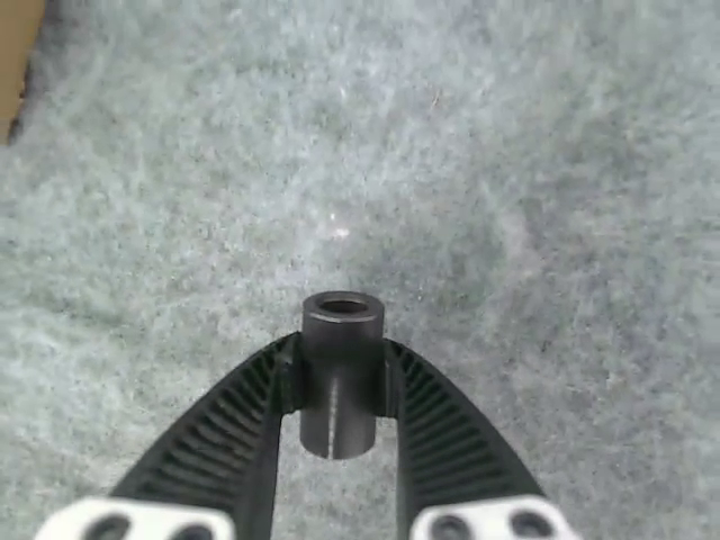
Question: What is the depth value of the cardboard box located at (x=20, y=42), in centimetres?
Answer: 13.8 centimetres.

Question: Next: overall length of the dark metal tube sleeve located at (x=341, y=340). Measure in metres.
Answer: 0.039 metres.

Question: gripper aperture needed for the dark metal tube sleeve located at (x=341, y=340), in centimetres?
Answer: 1.7 centimetres.

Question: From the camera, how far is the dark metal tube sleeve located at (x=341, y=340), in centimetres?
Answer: 11.4 centimetres.

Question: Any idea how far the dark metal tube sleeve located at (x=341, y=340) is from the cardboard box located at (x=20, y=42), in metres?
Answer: 0.121 metres.

